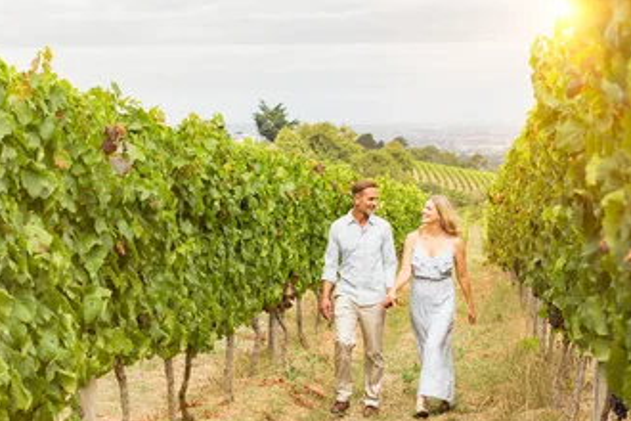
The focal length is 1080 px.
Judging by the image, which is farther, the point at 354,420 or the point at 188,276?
the point at 354,420

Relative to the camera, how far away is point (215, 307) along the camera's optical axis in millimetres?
9421

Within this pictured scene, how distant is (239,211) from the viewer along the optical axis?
10.7 meters

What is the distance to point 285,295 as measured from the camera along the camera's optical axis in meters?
14.0

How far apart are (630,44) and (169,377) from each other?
5.69 meters

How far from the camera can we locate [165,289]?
25.5 feet

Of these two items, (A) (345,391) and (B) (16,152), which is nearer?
(B) (16,152)

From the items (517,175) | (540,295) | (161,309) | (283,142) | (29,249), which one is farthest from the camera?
(283,142)

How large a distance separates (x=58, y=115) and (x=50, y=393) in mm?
1665

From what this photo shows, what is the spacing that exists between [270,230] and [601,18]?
8794 mm

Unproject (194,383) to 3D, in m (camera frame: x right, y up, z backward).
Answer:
(-1.46, -2.09, -12.97)

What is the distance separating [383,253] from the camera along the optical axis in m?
10.4

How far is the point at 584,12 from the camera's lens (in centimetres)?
370

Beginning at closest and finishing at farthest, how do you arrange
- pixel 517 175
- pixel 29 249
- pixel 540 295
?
pixel 29 249
pixel 540 295
pixel 517 175

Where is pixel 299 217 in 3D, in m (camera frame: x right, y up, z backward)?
(-0.23, -0.09, -14.88)

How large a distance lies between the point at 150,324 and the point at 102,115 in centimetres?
170

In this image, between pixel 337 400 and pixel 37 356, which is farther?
pixel 337 400

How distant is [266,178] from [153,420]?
3.19 metres

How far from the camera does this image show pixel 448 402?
10.6m

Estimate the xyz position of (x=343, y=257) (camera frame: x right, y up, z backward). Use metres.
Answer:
(0.27, -0.46, -10.58)

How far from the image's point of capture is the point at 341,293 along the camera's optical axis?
1056cm

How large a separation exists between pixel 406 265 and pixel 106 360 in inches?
169

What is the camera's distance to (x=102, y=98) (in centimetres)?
691
